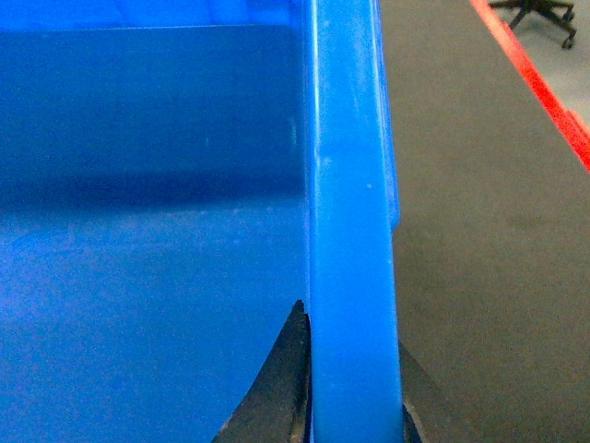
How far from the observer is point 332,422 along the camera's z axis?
0.07m

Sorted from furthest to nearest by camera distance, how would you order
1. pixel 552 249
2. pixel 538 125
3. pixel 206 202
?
pixel 538 125, pixel 552 249, pixel 206 202

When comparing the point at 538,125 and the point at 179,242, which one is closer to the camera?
the point at 179,242

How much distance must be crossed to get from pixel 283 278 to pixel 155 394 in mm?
100

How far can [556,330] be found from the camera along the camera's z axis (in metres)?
0.33

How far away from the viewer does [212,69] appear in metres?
0.26

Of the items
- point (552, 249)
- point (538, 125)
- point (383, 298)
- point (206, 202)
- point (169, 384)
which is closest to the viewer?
point (383, 298)

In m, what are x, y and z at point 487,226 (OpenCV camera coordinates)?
(0.205, -0.003, 0.408)

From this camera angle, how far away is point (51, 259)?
9.38 inches

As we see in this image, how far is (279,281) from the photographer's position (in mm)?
232

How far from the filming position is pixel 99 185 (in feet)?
0.83

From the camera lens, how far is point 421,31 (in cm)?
69.9

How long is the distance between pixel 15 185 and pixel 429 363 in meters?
0.35

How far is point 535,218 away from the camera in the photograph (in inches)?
16.24

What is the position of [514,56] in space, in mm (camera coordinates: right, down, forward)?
(371, -300, 640)

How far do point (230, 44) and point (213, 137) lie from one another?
0.07 meters

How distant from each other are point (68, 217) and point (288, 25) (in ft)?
0.66

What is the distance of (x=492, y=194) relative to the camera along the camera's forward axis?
17.24 inches

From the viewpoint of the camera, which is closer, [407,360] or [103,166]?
[407,360]

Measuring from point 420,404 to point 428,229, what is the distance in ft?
1.20

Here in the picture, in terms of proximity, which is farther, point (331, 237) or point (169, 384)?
point (169, 384)

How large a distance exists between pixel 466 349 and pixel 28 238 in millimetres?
352

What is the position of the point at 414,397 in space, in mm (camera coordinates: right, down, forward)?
(20, 30, 65)
